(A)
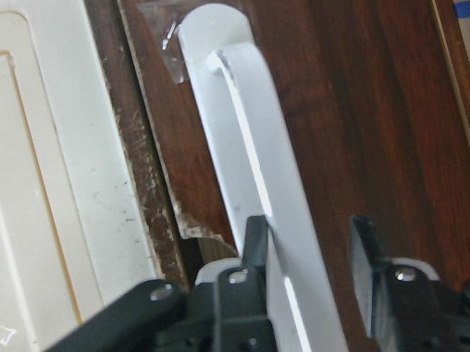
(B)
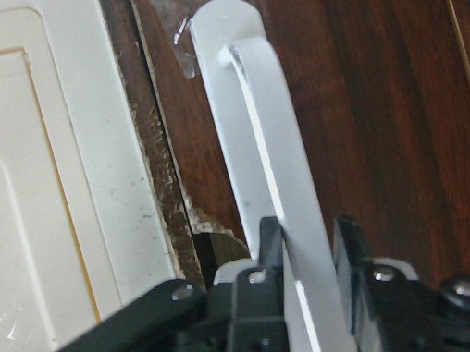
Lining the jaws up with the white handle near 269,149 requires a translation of 1.4 centimetres left and 3.3 centimetres up.
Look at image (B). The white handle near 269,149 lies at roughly 14.7 centimetres from the camera.
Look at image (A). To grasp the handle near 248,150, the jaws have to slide left.
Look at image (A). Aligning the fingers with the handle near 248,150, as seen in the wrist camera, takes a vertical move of 3.4 centimetres up.
